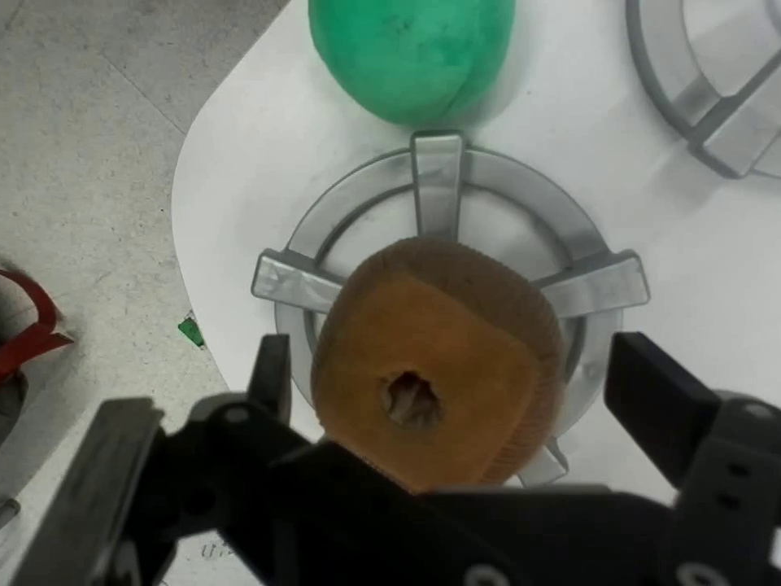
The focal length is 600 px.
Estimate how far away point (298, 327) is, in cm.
24.3
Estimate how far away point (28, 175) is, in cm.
78.3
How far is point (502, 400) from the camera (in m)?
0.162
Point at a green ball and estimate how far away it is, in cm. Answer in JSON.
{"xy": [414, 51], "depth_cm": 16.0}
